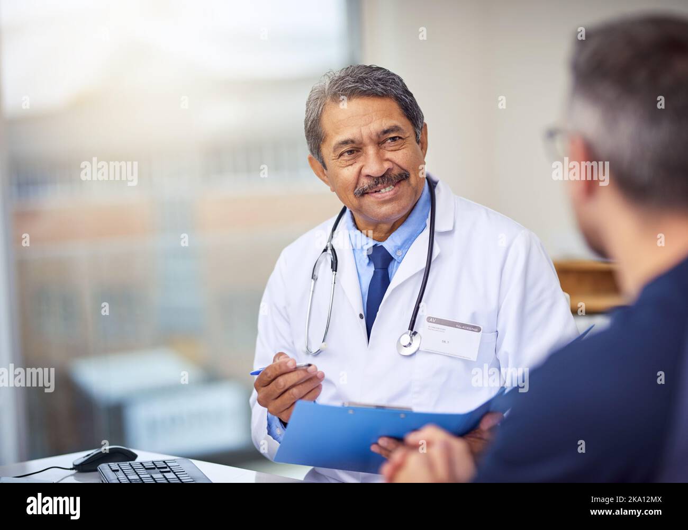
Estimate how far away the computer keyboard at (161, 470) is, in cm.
123.1
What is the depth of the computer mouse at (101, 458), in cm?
134.5
